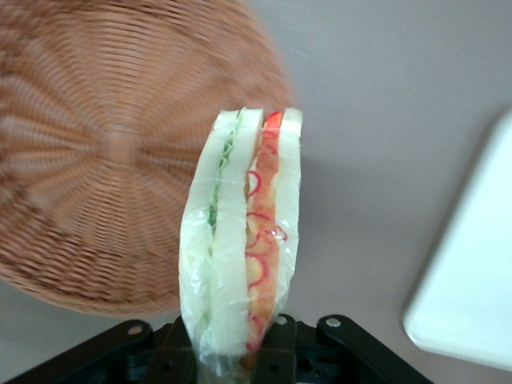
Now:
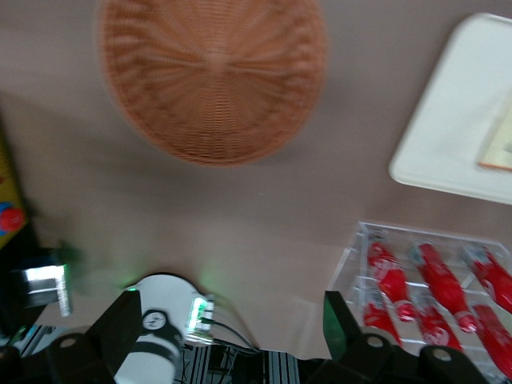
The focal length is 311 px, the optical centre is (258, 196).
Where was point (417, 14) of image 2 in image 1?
[438, 97]
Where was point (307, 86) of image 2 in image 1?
hidden
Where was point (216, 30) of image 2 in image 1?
[123, 99]
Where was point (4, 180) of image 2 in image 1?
out of view
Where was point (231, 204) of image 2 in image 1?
hidden
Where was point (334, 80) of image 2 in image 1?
[314, 185]
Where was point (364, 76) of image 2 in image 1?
[360, 182]
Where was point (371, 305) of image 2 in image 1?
out of view
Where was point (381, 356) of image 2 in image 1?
on the gripper
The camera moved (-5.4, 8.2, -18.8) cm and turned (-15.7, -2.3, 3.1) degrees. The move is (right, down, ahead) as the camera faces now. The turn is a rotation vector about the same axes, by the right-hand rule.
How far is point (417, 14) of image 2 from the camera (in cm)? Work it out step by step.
Same point in image 1: (438, 97)
Lens distortion: small
Without the rotation = (438, 97) rotated by (15.7, 2.3, -3.1) degrees = (474, -26)
Disparity in x = 474 − 417 = 57 px
Pixels from centre = 474 − 258 = 216 px
Depth = (focal length × move right − pixels from centre × move ahead) / disparity = (311 × (-5.4) − 216 × (-18.8)) / 57 = (-1679.4 − (-4060.8)) / 57 = 2381.4 / 57 = 41.8 cm
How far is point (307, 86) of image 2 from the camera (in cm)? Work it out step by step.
Same point in image 1: hidden, so can't triangulate
Depth ≈ 42.6 cm
